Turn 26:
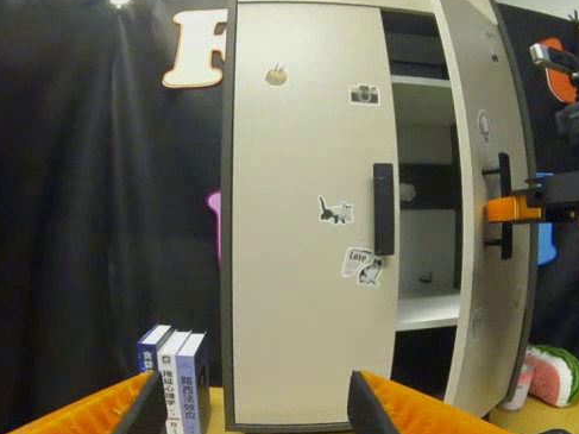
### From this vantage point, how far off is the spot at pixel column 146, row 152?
1019 millimeters

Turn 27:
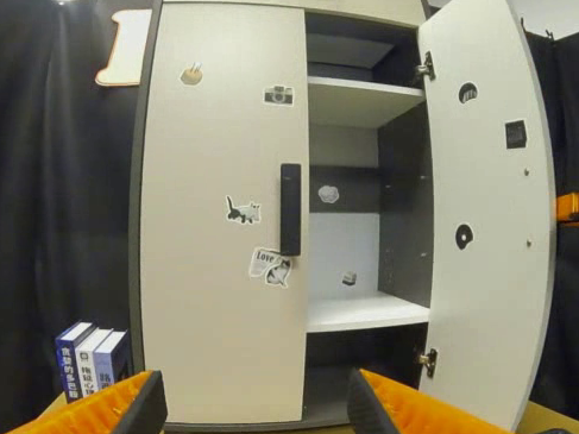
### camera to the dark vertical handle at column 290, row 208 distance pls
553 millimeters

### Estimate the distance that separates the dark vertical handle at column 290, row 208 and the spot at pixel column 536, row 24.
1831 millimeters

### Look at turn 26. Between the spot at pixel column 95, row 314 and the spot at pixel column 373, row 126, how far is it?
866 millimeters

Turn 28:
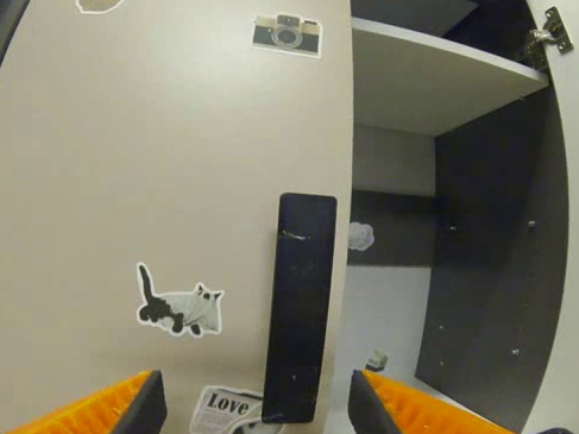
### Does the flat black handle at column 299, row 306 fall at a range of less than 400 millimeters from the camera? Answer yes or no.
yes

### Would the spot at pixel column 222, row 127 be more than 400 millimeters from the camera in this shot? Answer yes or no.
no

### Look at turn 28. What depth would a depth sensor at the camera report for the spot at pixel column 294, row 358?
208 millimeters

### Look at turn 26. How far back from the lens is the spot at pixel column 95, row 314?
901 millimeters

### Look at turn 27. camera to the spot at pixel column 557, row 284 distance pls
1124 millimeters

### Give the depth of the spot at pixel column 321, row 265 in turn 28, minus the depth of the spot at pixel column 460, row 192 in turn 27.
-390 millimeters

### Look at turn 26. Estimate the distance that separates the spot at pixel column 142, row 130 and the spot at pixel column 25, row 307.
652 millimeters

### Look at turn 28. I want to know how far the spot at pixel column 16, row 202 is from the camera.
190 millimeters

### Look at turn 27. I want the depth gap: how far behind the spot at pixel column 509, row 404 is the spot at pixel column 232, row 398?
127 millimeters

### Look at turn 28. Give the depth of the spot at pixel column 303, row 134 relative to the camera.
238 millimeters

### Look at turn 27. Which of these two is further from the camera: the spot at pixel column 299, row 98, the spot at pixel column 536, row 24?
the spot at pixel column 536, row 24

